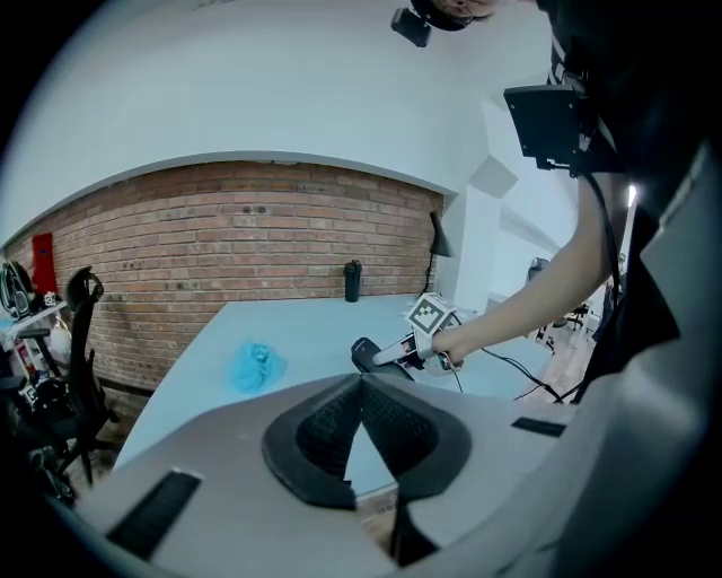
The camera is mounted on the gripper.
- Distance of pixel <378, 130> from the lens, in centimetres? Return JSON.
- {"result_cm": 64.2}
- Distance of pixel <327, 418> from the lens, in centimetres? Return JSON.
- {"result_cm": 6.6}
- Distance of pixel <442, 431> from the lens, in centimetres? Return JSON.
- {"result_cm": 4.4}
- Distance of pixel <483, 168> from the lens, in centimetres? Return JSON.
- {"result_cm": 73.1}
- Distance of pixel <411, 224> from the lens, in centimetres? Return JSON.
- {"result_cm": 97.8}
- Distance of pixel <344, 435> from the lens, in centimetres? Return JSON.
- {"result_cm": 7.7}
